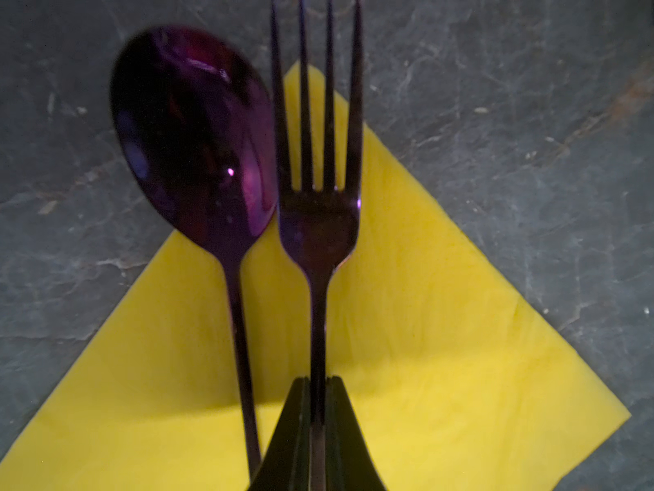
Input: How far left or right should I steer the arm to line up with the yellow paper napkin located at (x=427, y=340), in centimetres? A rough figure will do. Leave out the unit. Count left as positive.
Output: -4
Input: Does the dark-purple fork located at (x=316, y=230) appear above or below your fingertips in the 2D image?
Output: above
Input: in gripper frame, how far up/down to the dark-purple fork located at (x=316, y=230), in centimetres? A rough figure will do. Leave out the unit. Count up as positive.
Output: 5
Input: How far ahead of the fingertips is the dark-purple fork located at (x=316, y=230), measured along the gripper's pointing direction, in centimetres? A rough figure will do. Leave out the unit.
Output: 1
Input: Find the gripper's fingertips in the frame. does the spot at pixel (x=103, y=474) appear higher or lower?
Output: lower
